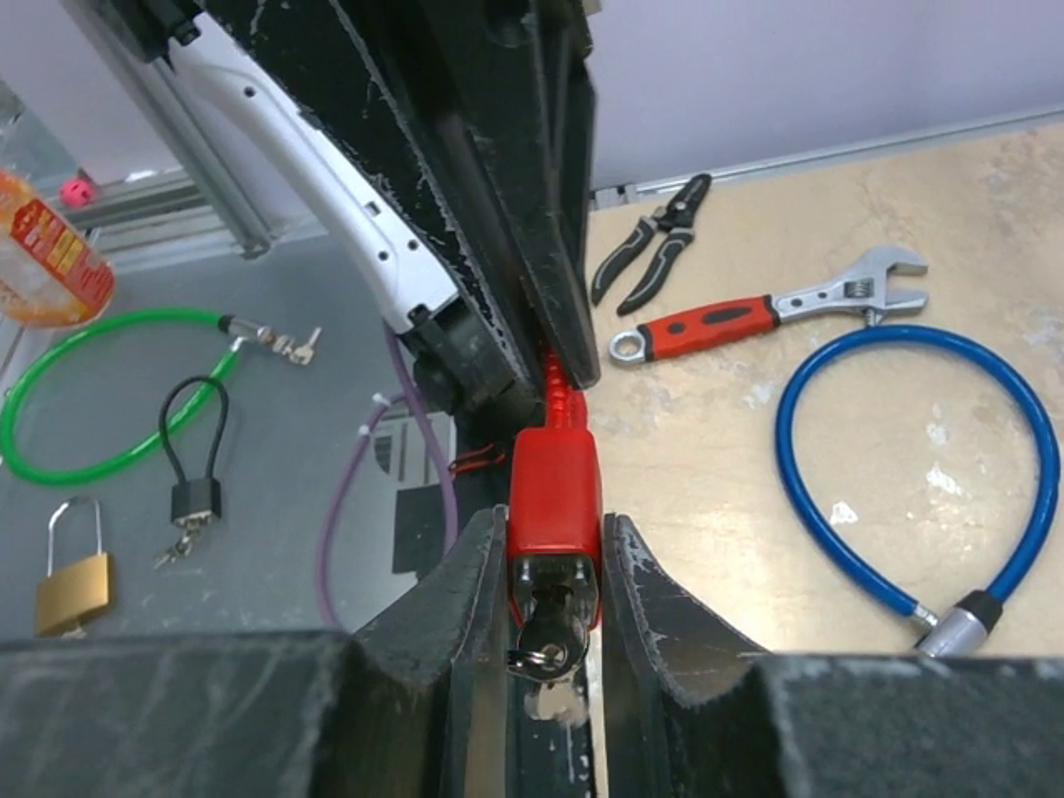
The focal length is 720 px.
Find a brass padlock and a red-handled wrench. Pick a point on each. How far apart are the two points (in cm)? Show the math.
Brass padlock: pixel (72, 591), depth: about 52.8 cm
Red-handled wrench: pixel (724, 323), depth: about 56.0 cm
Offset in the image plane: about 52.7 cm
Depth offset = 56.0 - 52.8 = 3.2 cm
Distance = sqrt(offset in the image plane^2 + depth offset^2) = sqrt(52.7^2 + 3.2^2) = 52.8 cm
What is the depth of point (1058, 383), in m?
0.498
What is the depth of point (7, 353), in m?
0.713
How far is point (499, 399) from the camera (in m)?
0.506
